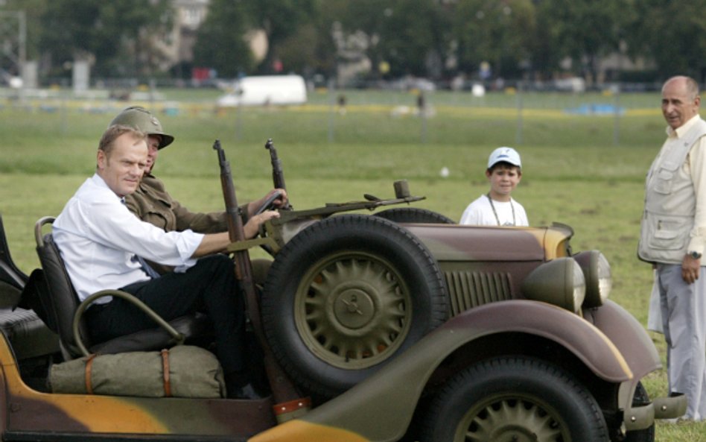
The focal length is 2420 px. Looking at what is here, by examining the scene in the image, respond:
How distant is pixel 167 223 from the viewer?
12180mm

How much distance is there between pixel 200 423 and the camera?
33.2 ft

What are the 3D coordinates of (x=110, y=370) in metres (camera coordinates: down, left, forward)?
(0.62, 1.01, 10.12)

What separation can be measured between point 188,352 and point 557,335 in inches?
63.5

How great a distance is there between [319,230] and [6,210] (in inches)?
1011

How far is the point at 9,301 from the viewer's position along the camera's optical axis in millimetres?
12102

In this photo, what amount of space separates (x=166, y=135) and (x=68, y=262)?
4.85 feet

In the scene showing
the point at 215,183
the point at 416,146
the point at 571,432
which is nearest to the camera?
the point at 571,432

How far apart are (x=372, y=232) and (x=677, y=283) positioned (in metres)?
4.36

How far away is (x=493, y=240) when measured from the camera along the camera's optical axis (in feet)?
34.2

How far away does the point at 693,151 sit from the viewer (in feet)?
44.6

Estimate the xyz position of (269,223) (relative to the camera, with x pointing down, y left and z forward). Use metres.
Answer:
(0.01, 0.35, 10.24)

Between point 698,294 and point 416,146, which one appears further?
point 416,146

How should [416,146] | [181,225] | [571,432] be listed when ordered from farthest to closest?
[416,146]
[181,225]
[571,432]

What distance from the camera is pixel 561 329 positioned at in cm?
957

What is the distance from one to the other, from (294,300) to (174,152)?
5188 cm

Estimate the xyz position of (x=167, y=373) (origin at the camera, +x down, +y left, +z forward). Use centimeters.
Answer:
(63, 77, 1006)

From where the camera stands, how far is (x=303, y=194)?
40344 mm

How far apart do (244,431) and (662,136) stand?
2744 inches

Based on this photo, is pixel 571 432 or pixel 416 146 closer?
pixel 571 432

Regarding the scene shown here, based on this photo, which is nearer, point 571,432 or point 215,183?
point 571,432

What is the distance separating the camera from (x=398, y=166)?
53625mm

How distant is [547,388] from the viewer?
9570 mm
